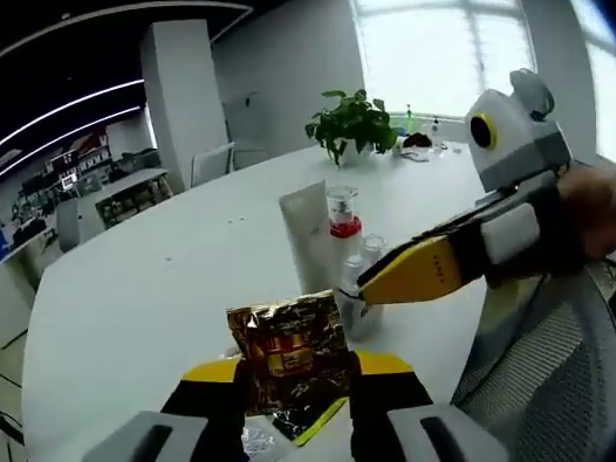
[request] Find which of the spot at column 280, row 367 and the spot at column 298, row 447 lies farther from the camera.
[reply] The spot at column 298, row 447.
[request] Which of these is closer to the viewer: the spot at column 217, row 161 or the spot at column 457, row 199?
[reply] The spot at column 457, row 199.
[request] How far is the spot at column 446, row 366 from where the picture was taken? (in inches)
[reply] ~8.9 inches.
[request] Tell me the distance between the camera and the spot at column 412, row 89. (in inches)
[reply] ~77.3 inches.
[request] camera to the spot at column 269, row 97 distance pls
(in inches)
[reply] ~115.8 inches.
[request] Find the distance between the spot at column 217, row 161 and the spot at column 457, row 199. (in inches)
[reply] ~49.5 inches.
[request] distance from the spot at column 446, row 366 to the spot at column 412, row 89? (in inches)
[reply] ~97.3 inches.
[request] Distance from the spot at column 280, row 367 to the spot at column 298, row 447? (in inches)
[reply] ~6.1 inches.
